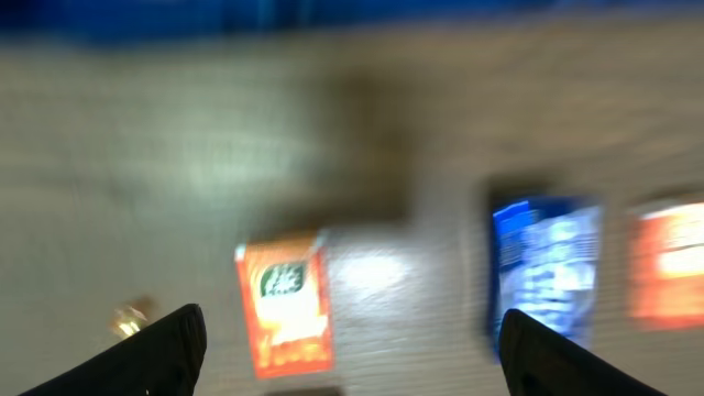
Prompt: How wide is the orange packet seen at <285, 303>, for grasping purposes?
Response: Around 4.1 cm

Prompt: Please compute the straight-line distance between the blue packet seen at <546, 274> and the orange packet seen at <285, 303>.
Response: Around 11.9 cm

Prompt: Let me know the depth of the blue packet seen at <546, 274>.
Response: Around 15.5 cm

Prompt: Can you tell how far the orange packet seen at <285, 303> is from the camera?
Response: Around 17.0 cm

